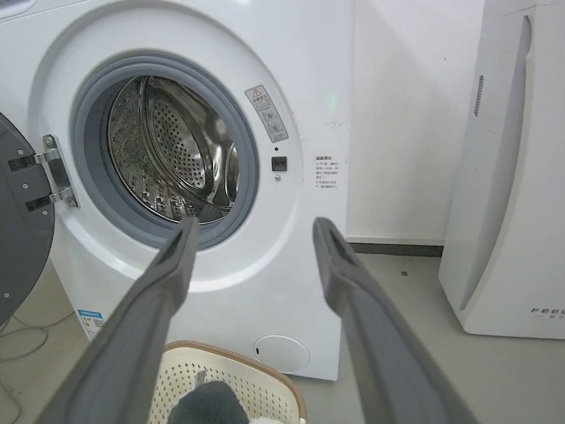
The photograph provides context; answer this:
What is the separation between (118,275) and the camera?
0.56m

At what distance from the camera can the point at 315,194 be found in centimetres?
42.6

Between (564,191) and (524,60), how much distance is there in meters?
0.23

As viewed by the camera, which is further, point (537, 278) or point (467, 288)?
point (467, 288)

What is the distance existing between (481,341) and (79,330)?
1045 mm

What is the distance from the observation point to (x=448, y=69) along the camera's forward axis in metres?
0.79

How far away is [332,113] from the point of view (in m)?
0.38

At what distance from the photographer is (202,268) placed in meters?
0.54

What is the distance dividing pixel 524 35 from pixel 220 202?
29.82 inches

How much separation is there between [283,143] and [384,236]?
0.70 m

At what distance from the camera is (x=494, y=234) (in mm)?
627

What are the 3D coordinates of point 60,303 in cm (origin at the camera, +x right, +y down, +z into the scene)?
(-73.0, 30.3, 86.7)

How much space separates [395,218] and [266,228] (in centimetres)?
63.1

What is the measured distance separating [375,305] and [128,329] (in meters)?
0.06

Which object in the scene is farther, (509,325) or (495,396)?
(509,325)

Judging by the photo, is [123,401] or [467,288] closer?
[123,401]

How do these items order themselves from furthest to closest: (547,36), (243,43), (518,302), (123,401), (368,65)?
(368,65) → (518,302) → (547,36) → (243,43) → (123,401)

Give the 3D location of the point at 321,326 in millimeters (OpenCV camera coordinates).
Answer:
(69, 209, 539)

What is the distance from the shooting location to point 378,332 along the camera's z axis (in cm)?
7.0

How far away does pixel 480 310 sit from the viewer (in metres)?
0.68

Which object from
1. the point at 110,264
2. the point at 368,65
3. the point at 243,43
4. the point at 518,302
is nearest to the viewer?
the point at 243,43

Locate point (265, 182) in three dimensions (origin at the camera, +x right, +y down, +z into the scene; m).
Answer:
(-0.028, -0.047, 0.450)

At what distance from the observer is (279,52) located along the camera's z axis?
35.3 cm
